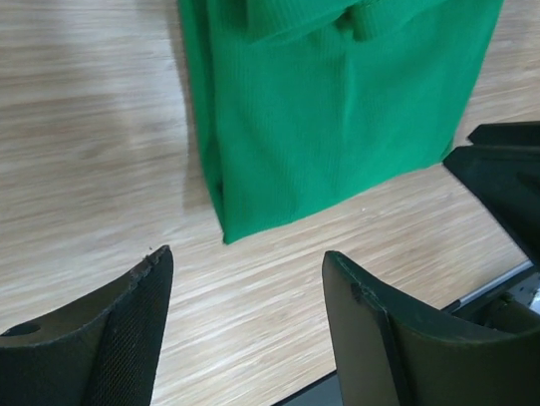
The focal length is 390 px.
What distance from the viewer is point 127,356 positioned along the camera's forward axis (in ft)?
0.301

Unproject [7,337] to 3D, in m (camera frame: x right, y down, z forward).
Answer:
(-0.045, 0.023, 0.065)

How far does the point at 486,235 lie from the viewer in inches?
14.60

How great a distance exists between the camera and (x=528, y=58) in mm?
288

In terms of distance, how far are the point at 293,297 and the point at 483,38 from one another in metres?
0.176

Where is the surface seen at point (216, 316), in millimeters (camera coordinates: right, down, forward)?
(-30, 64, 220)

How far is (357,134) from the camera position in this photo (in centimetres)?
17.1

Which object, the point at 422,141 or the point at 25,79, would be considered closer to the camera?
the point at 25,79

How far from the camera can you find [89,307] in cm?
8.7

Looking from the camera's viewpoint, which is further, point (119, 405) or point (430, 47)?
point (430, 47)

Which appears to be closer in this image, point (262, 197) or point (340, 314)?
point (340, 314)

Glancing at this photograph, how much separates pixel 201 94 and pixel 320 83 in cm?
4.7

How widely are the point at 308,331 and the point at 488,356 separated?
0.783ft

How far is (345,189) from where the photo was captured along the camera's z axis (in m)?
0.183

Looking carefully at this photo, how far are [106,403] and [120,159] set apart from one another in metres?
0.099

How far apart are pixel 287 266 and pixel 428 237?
141 mm

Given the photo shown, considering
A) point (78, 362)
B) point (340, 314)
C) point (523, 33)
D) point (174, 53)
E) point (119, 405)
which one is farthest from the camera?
point (523, 33)

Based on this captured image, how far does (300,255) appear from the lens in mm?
238

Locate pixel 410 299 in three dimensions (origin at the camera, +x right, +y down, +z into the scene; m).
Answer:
(0.034, 0.024, 0.096)

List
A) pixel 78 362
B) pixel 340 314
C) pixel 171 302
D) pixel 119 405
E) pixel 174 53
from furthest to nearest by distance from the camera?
1. pixel 171 302
2. pixel 174 53
3. pixel 340 314
4. pixel 119 405
5. pixel 78 362

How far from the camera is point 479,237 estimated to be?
0.365m

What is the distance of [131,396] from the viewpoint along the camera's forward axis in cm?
9.6
